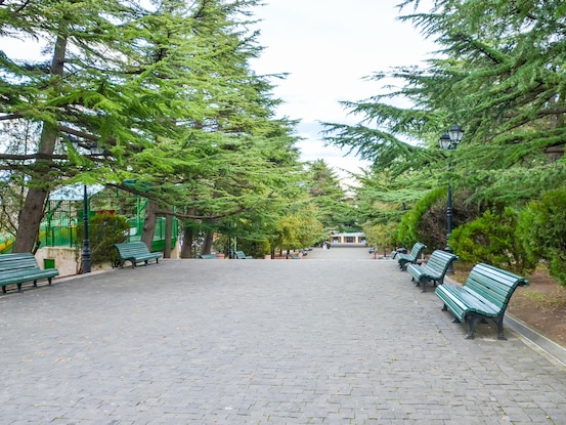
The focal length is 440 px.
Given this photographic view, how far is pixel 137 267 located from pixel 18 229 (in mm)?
3803

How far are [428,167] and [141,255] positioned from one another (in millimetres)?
10602

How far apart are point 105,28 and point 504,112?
30.9ft

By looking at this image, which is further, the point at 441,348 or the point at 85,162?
the point at 85,162

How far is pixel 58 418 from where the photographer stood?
12.3 ft

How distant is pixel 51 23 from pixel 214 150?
18.5 feet

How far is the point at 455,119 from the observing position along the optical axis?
8.07 meters

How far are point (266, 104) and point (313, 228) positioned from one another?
15.4 m

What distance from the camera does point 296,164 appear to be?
24572 mm

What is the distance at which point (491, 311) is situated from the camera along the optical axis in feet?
20.0

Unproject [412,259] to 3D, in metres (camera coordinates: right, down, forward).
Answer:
(3.86, 1.40, 13.12)

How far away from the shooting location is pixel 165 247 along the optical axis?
2301 cm

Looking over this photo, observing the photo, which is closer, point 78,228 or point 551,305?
point 551,305

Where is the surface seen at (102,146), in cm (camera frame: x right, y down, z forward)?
(-526, -191, 1264)

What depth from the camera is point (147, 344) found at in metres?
5.90

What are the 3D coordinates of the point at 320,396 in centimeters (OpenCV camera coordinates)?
(36, 175, 417)

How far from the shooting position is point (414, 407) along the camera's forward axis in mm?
3951

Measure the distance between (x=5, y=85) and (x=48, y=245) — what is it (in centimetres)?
1035

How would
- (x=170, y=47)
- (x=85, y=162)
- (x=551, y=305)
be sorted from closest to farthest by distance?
(x=551, y=305), (x=85, y=162), (x=170, y=47)

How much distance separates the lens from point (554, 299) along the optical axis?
8237 millimetres

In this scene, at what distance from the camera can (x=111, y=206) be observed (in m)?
24.0

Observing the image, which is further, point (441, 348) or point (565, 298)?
point (565, 298)

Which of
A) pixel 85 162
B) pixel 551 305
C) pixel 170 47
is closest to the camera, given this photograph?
pixel 551 305
